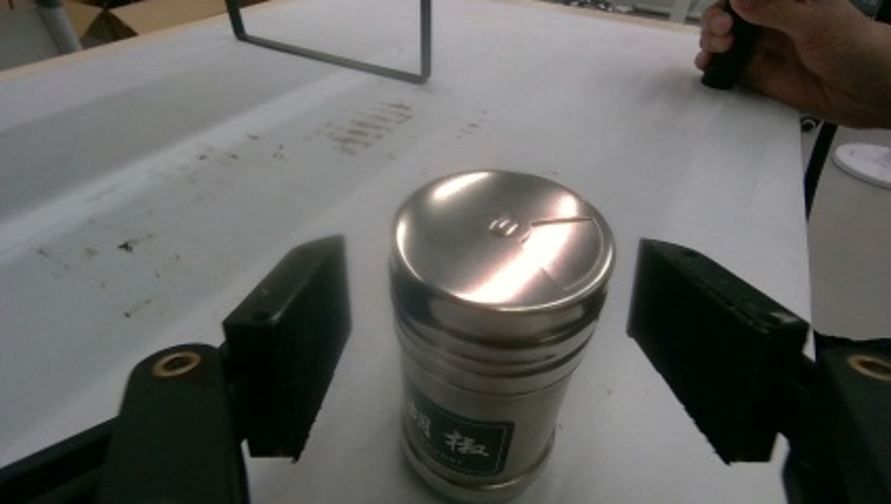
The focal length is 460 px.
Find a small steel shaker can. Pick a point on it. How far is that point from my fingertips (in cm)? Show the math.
Where the fingertips would meet: at (485, 283), depth ≈ 11.4 cm
Small steel shaker can: at (503, 257), depth ≈ 7.9 cm
Forward = object depth - fingertip depth = 7.9 - 11.4 = -3.5 cm
Right of the fingertips ≈ 0.0 cm
Down from the fingertips ≈ -0.7 cm
Distance = √(forward² + right² + down²) = √((-3.5)² + 0.0² + (-0.7)²) = 3.6 cm
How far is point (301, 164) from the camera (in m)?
0.248
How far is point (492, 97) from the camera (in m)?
0.323
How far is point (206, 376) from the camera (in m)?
0.064
